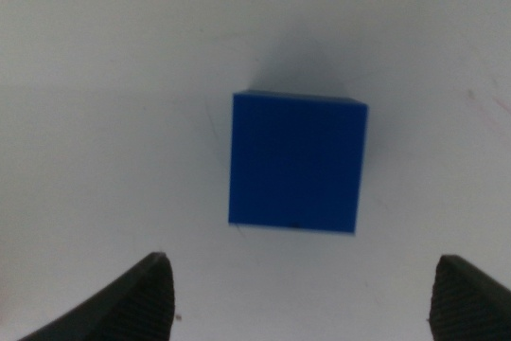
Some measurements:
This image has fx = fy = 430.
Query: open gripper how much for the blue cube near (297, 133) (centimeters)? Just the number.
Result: 4.8
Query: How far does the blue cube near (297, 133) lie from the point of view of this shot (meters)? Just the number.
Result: 0.157
